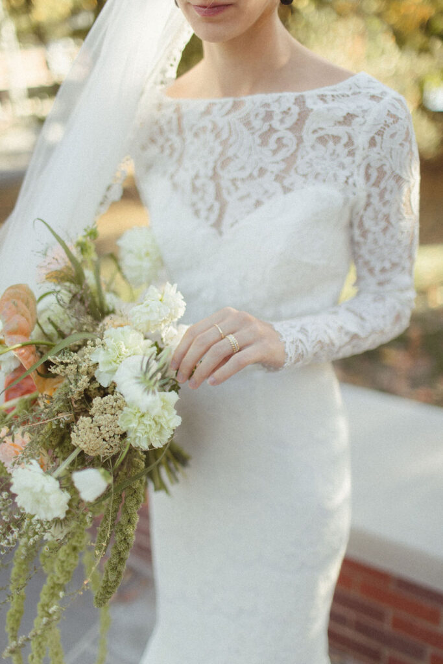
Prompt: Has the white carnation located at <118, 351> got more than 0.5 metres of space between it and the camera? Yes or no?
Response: Yes.

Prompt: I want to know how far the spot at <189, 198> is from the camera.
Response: 1.43 metres or so.

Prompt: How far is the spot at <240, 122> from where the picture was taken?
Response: About 1.40 metres.

